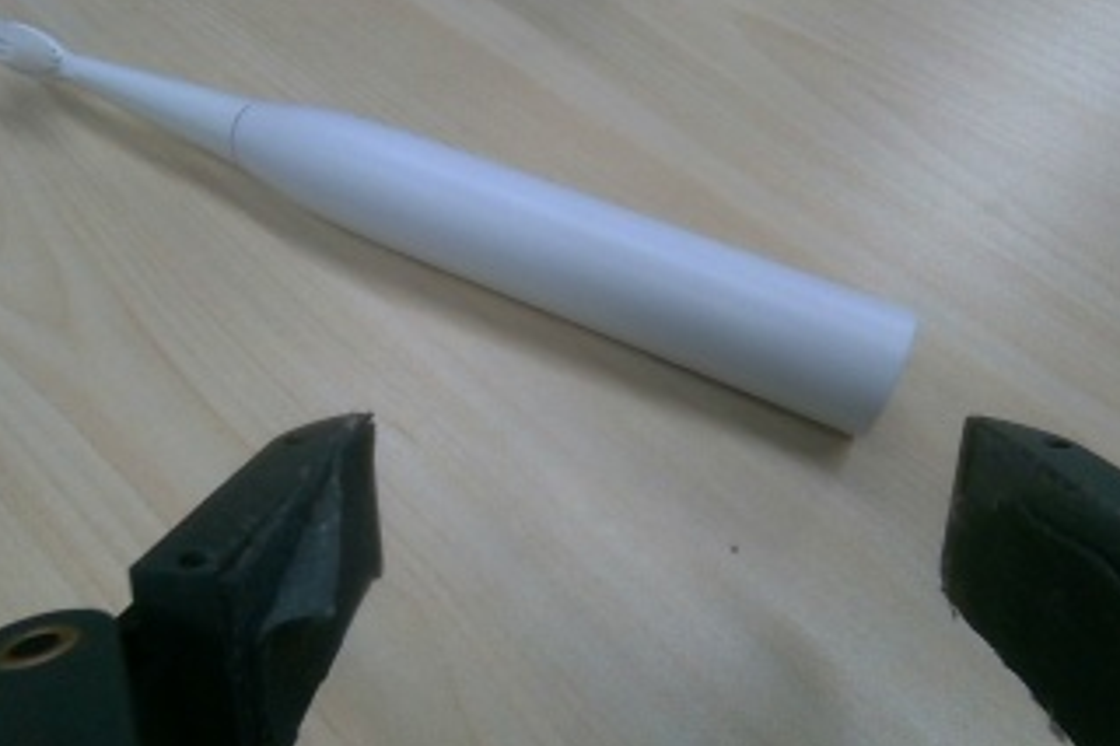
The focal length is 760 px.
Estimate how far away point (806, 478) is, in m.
0.150
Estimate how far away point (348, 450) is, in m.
0.086
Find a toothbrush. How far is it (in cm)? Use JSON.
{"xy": [743, 320], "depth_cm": 14.1}
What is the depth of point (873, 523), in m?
0.146
